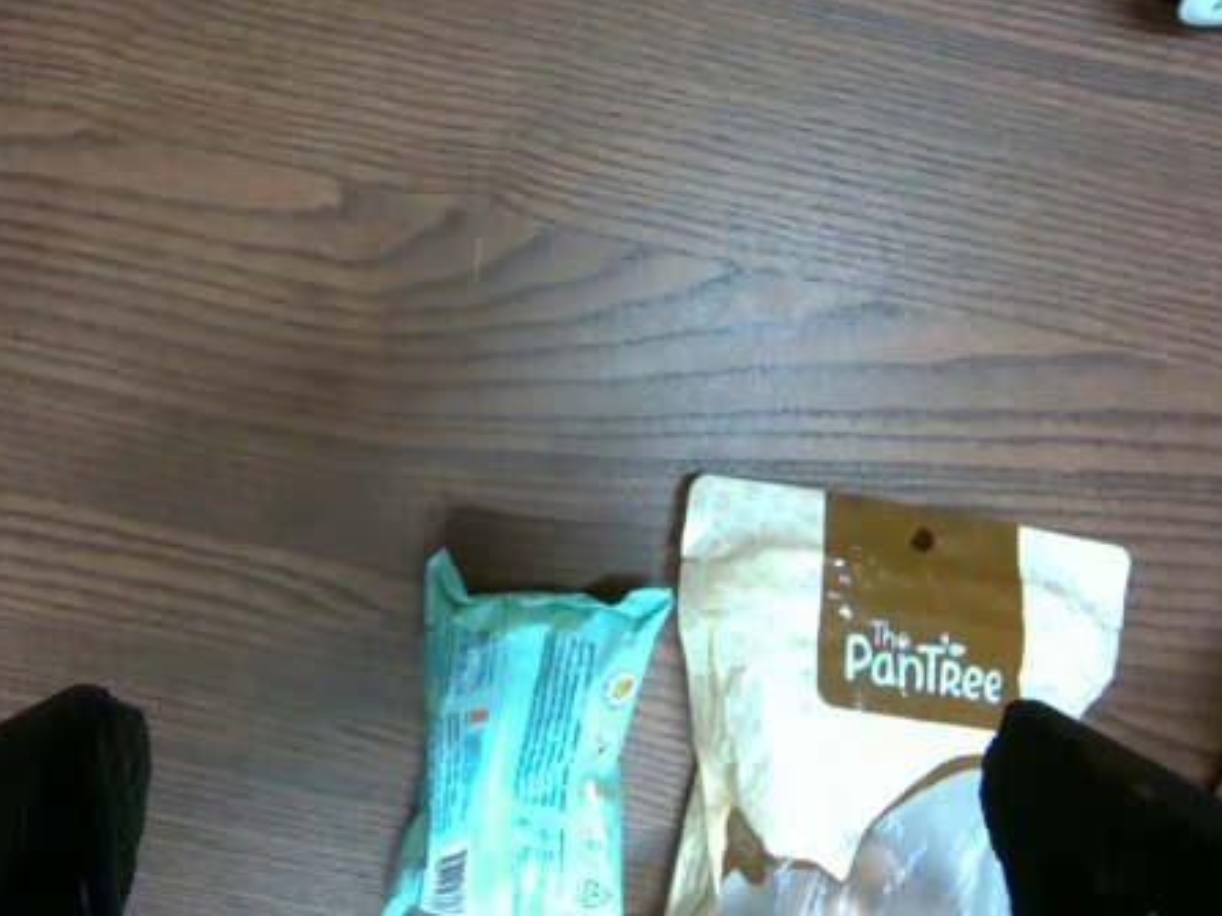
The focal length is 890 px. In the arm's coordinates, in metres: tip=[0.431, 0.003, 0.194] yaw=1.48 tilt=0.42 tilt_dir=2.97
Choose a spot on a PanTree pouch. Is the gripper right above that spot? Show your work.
PanTree pouch: at (878, 616)
Spot straight below the gripper: (534, 504)
Gap right in the image: about 0.106 m
Gap up in the image: about -0.031 m
Image right, in the arm's axes = (cos(yaw), sin(yaw)) = (cos(1.48), sin(1.48)) = (0.091, 0.996)
Image up, in the arm's axes = (-sin(yaw), cos(yaw)) = (-0.996, 0.091)
Move = gap right * image right + gap up * image up = 0.106 * (0.091, 0.996) + (-0.031) * (-0.996, 0.091) = (0.041, 0.103) m
Target = tip + move = (0.431, 0.003) + (0.041, 0.103) = (0.472, 0.106) m
Distance to move = sqrt(0.041^2 + 0.103^2) = 0.111 m
Lined up (within 0.02 m)? 0.111 >= 0.02, so no
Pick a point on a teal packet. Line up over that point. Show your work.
Teal packet: at (534, 657)
Spot straight below the gripper: (534, 504)
Gap right in the image: about 0.000 m
Gap up in the image: about -0.042 m
Image right, in the arm's axes = (cos(yaw), sin(yaw)) = (cos(1.48), sin(1.48)) = (0.091, 0.996)
Image up, in the arm's axes = (-sin(yaw), cos(yaw)) = (-0.996, 0.091)
Move = gap right * image right + gap up * image up = 0.000 * (0.091, 0.996) + (-0.042) * (-0.996, 0.091) = (0.042, -0.004) m
Target = tip + move = (0.431, 0.003) + (0.042, -0.004) = (0.473, -0.001) m
Distance to move = sqrt(0.042^2 + (-0.004)^2) = 0.042 m
Lined up before moving (within 0.02 m)? 0.042 >= 0.02, so no
